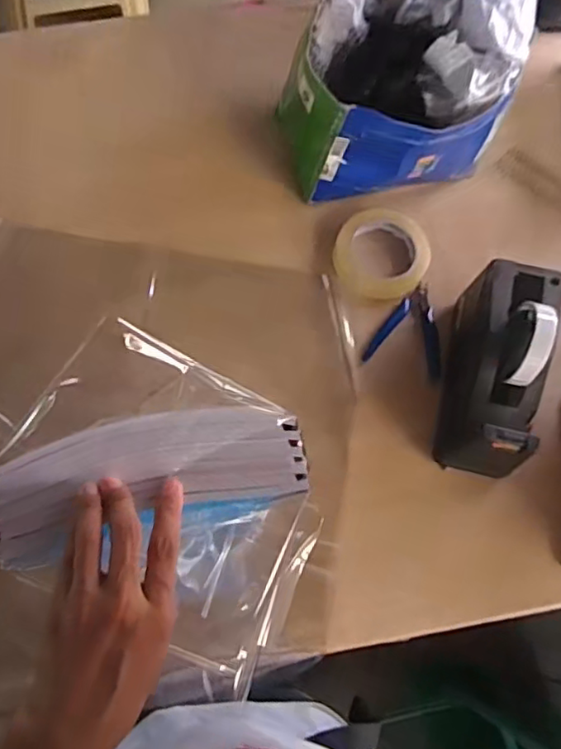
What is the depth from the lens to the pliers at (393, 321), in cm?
66.5
